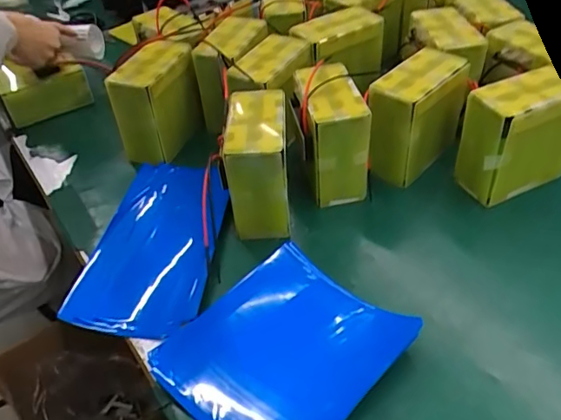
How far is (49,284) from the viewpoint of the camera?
103.9 cm

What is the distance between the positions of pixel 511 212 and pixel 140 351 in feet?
1.69

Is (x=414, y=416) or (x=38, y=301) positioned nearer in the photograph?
(x=414, y=416)

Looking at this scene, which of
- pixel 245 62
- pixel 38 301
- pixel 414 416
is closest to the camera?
pixel 414 416

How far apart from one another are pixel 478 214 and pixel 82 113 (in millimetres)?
683

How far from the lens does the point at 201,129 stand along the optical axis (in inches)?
34.14

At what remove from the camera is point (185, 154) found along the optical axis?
882 millimetres

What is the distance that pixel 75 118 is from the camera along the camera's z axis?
896 millimetres

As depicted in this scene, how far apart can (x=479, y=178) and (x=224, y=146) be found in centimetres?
33.5

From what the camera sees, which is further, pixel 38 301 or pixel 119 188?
pixel 38 301

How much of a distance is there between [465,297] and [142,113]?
0.50 m

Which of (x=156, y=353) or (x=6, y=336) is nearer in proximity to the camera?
(x=156, y=353)

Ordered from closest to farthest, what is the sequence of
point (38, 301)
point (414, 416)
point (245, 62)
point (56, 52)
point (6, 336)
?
1. point (414, 416)
2. point (245, 62)
3. point (56, 52)
4. point (38, 301)
5. point (6, 336)

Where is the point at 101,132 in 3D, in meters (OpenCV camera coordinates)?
(-0.297, -0.129, 0.846)

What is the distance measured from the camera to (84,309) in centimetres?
64.3

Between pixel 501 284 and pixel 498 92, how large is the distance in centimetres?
24.1

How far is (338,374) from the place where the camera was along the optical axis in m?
0.50

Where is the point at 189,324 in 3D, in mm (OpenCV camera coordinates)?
(-99, 125, 556)

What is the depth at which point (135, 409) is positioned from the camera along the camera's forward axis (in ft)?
3.90

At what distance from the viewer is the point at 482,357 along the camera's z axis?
54.2 centimetres

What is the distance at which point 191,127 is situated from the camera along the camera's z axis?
85.2 cm

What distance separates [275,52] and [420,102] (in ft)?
0.80

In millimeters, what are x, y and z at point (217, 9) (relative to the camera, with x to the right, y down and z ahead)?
(-116, -371, 944)
